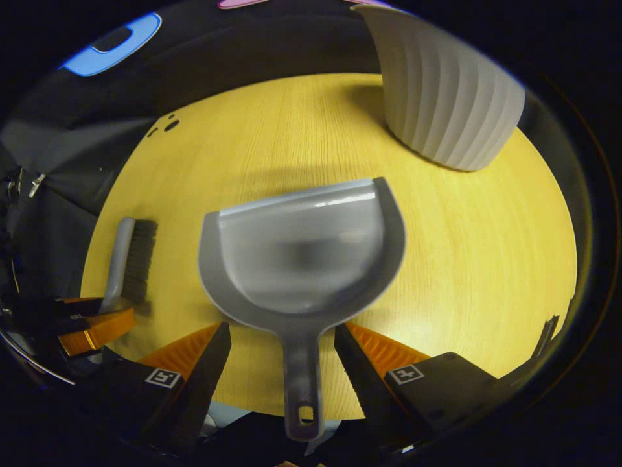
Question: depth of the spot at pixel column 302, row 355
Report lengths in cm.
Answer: Looks like 11.6 centimeters.

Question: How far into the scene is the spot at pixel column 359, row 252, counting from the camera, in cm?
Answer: 19.1 centimeters from the camera.

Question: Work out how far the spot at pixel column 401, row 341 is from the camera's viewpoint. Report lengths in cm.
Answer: I'd say 15.2 centimeters.

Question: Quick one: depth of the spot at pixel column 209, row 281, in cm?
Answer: About 16.6 centimeters.

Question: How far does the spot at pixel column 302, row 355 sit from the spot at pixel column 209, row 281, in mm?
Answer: roughly 110 millimeters

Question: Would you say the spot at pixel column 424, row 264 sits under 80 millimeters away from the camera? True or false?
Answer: false

